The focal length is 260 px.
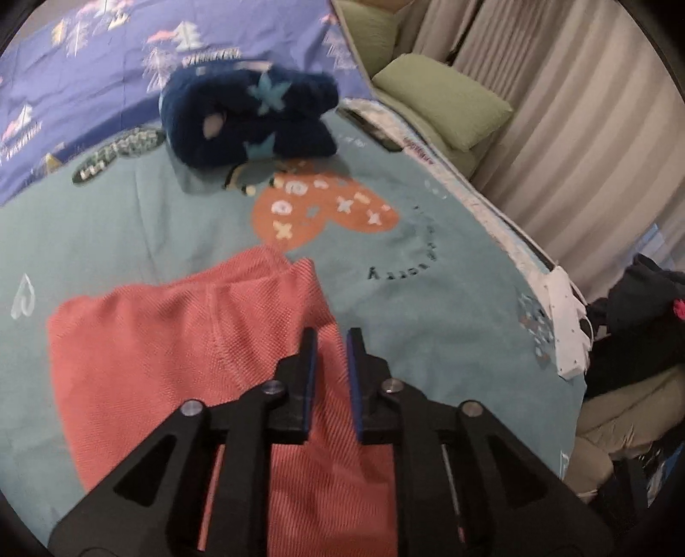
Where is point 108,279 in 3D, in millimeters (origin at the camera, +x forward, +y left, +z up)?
(154, 177, -7)

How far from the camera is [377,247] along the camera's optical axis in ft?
0.766

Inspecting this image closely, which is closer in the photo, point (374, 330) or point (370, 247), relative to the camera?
point (374, 330)

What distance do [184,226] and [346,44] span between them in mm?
935

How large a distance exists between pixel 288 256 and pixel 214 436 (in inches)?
6.11

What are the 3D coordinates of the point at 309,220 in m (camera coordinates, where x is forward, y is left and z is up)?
(0.231, 0.019, 0.045)

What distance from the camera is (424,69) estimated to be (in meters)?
0.783

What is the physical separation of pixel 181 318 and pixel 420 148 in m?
0.621

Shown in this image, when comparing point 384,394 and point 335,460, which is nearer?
point 384,394

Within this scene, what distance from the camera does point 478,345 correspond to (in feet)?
0.670

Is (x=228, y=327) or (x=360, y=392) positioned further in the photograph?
(x=228, y=327)

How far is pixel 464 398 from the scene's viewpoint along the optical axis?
6.69 inches

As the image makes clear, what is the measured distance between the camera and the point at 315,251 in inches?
8.34

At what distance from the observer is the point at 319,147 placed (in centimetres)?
29.0

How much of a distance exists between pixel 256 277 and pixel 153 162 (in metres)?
0.215

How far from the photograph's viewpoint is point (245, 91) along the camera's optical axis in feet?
0.650

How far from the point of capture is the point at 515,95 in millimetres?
660

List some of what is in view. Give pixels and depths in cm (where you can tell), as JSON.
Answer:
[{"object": "purple sheet", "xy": [86, 77]}, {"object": "pink cloth", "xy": [171, 343], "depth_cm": 12.3}, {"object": "bed", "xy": [428, 300], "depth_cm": 21.4}, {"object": "white strip", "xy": [565, 326]}]
